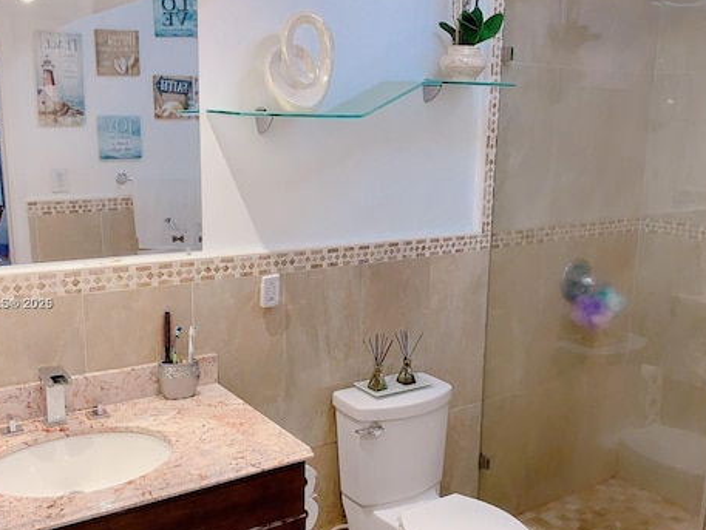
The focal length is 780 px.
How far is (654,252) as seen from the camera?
2920 mm

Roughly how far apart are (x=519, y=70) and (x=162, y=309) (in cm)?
146

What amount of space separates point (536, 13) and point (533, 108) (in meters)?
0.31

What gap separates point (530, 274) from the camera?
2.84m

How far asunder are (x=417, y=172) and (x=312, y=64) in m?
0.55

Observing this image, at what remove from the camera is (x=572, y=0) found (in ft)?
8.83

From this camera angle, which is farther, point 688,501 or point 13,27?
point 688,501

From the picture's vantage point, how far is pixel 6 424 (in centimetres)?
184

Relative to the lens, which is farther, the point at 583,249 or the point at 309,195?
the point at 583,249

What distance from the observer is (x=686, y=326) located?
282cm

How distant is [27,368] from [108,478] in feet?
1.10

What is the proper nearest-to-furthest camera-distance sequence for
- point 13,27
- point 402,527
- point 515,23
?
1. point 13,27
2. point 402,527
3. point 515,23

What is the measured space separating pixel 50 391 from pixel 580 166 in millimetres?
1947

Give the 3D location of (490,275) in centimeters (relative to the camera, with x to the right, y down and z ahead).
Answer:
(49, 4, 278)

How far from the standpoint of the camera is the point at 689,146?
2.78m

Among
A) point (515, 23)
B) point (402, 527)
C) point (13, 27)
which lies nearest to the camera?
point (13, 27)

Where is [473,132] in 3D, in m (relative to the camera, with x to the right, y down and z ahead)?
(0.40, -0.44, 2.65)

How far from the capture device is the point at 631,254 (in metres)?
2.94

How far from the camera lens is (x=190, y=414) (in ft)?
6.32

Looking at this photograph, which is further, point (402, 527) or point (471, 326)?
point (471, 326)

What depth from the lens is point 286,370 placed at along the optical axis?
2.33m

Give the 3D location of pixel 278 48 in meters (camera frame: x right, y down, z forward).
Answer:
(-0.20, -0.58, 2.13)

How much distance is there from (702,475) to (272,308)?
65.1 inches
